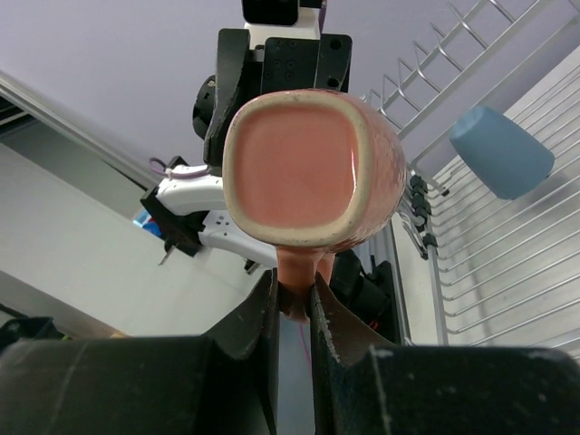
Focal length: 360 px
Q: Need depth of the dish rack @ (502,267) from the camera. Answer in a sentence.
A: I'd say 45.3 cm.
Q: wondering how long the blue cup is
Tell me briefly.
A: Maybe 11.7 cm.
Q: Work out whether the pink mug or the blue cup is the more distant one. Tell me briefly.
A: The blue cup, I'd say.
